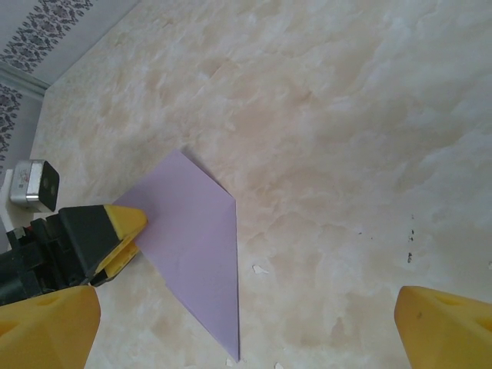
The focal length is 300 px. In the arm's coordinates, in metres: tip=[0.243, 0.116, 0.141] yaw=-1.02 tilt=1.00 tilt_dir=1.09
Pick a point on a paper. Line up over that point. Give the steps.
Paper: pixel (188, 240)
Spot straight below the gripper: (376, 299)
Error right in the image ~ -0.162 m
Error up in the image ~ 0.056 m
Image right, in the arm's axes = (cos(yaw), sin(yaw)) = (cos(-1.02), sin(-1.02)) = (0.523, -0.852)
Image up, in the arm's axes = (-sin(yaw), cos(yaw)) = (0.852, 0.523)
Move = error right * image right + error up * image up = -0.162 * (0.523, -0.852) + 0.056 * (0.852, 0.523) = (-0.037, 0.167) m
Goal = tip + move = (0.243, 0.116) + (-0.037, 0.167) = (0.206, 0.283) m
Length of the move = sqrt((-0.037)**2 + 0.167**2) = 0.171 m
Lined up already (within 0.02 m)? 0.171 >= 0.02, so no
